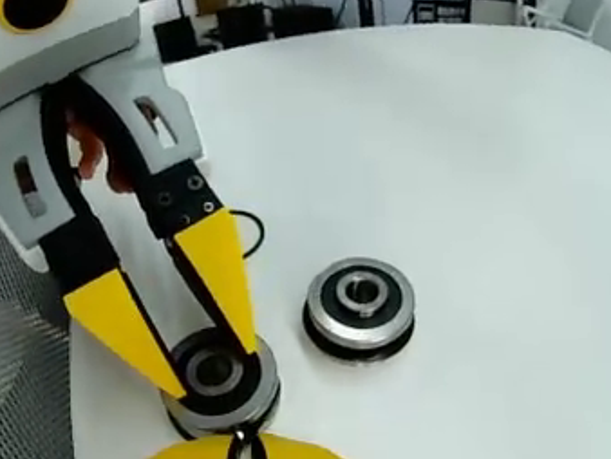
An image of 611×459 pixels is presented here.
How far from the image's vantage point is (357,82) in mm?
382

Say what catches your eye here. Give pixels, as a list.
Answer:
- rubber ring [203,412]

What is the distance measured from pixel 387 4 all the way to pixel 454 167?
6.684 ft

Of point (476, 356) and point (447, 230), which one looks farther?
point (447, 230)

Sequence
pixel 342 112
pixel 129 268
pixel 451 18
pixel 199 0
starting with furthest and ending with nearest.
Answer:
pixel 199 0
pixel 451 18
pixel 342 112
pixel 129 268

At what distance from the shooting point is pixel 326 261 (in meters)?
0.18

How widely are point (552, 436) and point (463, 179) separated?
0.17 m

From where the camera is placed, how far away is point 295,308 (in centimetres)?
16.3

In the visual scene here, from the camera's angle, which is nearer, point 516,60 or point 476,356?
point 476,356

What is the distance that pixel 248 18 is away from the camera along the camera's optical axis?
3058 millimetres

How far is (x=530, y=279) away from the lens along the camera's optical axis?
0.548 ft

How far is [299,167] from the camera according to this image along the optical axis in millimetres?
253

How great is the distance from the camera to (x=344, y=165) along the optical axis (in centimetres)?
25.1

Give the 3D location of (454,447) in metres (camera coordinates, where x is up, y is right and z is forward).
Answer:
(-0.074, 0.055, 0.111)

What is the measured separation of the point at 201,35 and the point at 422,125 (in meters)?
3.82

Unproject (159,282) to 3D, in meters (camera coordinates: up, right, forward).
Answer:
(-0.026, -0.072, 0.178)

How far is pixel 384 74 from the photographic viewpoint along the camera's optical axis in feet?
1.31
